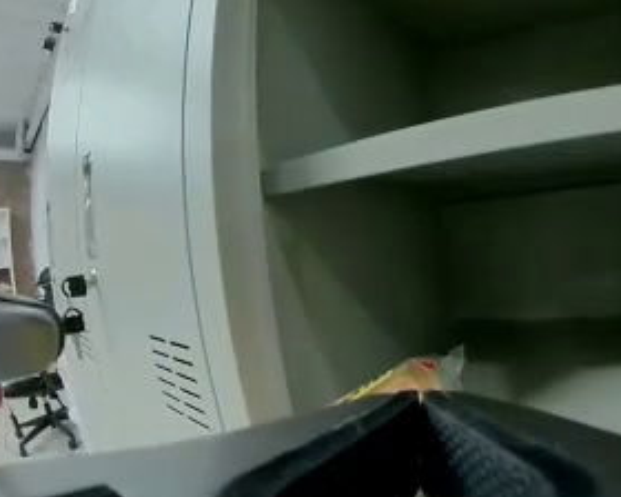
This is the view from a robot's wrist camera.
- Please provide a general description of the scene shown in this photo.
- The photo shows the inside of an open cabinet with a shelf, with a colourful item in clear, crinkled wrapping partly visible behind the gripper. To the left are pale closed doors with a handle and vent slots, and part of a room with an office chair lies beyond them.
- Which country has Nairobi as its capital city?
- Kenya
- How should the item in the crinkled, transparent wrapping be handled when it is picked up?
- Grip gently, without crushing it
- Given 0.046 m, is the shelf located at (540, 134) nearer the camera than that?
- no
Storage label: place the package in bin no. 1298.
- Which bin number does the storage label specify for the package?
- The label specifies bin number 1298.
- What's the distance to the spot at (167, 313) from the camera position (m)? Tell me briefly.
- Its depth is about 0.227 m.
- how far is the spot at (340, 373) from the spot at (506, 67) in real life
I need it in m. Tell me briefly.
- Roughly 0.452 m in a straight line.
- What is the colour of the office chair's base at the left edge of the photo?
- Black
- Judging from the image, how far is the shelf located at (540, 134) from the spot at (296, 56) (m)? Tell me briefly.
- Close to 0.215 m.
